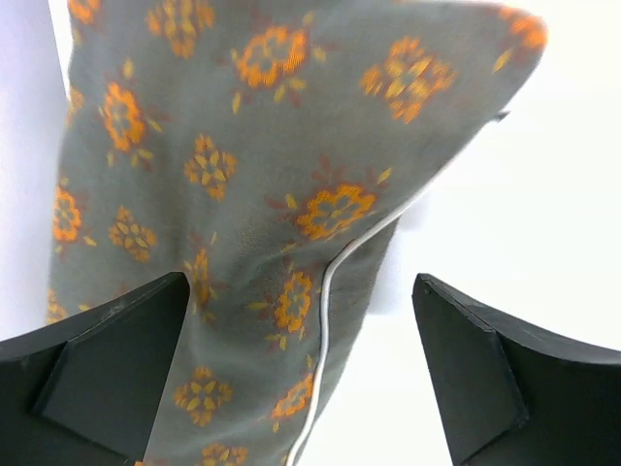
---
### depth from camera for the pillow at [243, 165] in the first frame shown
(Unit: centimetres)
The depth is 12.3 centimeters.

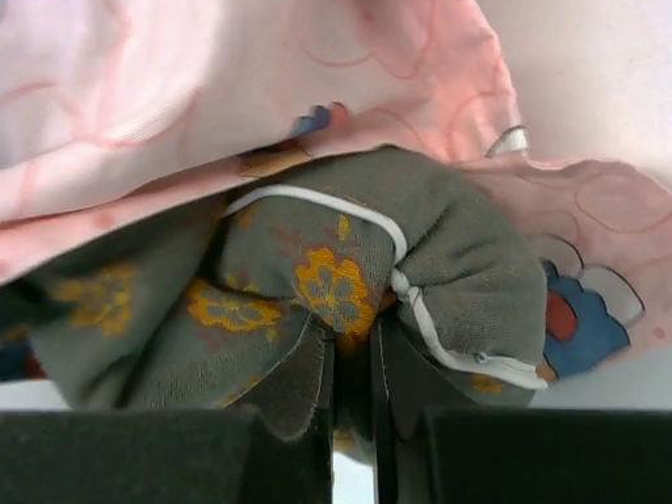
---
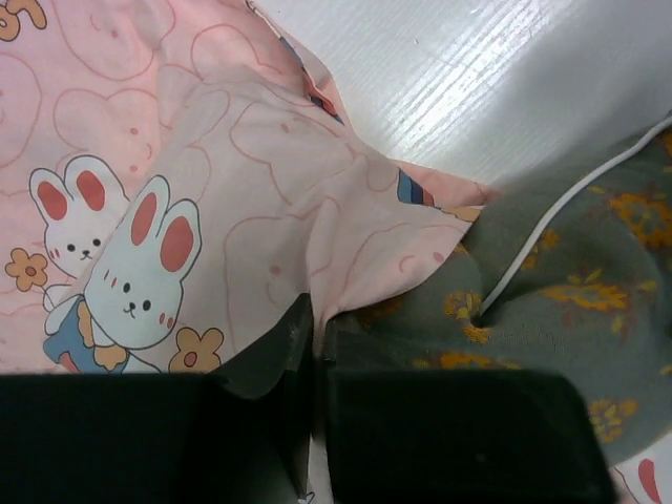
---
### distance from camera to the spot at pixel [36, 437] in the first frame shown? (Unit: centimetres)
7.3 centimeters, roughly.

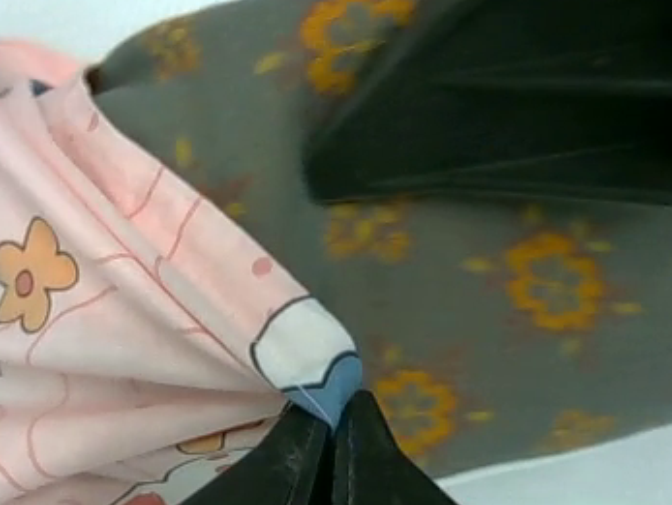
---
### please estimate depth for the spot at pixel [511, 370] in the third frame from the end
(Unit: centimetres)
About 13.3 centimeters from the camera.

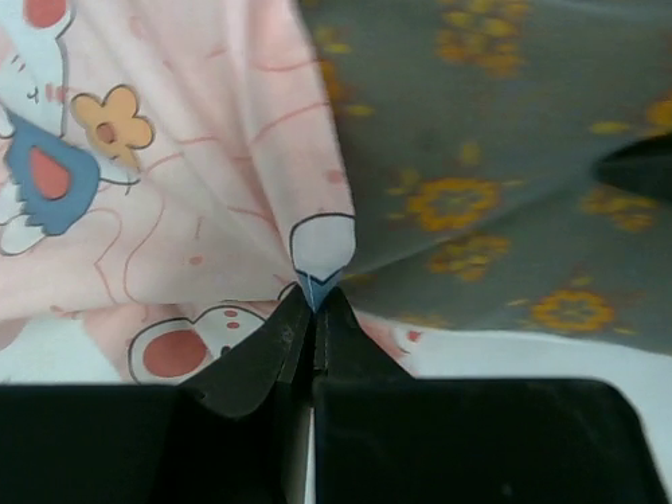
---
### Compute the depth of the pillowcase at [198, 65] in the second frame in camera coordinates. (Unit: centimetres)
Somewhere near 10.4 centimeters.

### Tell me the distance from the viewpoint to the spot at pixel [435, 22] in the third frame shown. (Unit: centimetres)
Its depth is about 19.4 centimeters.

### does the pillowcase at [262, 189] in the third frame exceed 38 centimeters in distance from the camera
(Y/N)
N

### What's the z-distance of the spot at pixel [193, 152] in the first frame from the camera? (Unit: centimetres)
The camera is 13.2 centimeters from the spot at pixel [193, 152] in the first frame.

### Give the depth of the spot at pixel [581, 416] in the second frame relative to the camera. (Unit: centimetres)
Its depth is about 3.3 centimeters.

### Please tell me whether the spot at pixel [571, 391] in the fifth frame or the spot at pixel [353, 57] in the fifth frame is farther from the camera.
The farther one is the spot at pixel [353, 57] in the fifth frame.

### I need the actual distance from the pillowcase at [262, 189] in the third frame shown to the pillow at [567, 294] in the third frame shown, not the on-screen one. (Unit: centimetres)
Roughly 11.6 centimeters in a straight line.

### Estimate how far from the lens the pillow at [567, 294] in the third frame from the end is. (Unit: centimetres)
About 13.5 centimeters from the camera.

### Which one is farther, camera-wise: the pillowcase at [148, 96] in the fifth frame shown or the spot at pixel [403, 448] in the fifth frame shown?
That would be the pillowcase at [148, 96] in the fifth frame shown.

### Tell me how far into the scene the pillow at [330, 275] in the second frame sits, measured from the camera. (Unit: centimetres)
Roughly 12.7 centimeters.

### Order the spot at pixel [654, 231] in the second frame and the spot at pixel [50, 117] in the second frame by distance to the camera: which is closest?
That would be the spot at pixel [50, 117] in the second frame.

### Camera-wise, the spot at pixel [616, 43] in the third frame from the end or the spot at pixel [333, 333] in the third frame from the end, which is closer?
Closer: the spot at pixel [333, 333] in the third frame from the end

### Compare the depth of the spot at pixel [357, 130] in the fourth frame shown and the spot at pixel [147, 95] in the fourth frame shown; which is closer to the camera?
It looks like the spot at pixel [357, 130] in the fourth frame shown is nearer.

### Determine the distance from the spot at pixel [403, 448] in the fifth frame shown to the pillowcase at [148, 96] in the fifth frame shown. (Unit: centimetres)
I'd say 17.0 centimeters.

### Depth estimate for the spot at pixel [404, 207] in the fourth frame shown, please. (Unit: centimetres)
Roughly 17.6 centimeters.

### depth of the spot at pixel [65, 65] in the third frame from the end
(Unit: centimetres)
I'd say 20.6 centimeters.

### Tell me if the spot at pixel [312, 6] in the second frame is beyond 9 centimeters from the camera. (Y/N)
Y

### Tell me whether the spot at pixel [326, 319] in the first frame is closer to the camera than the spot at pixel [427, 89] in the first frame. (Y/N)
N

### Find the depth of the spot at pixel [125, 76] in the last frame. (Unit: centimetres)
17.7 centimeters.

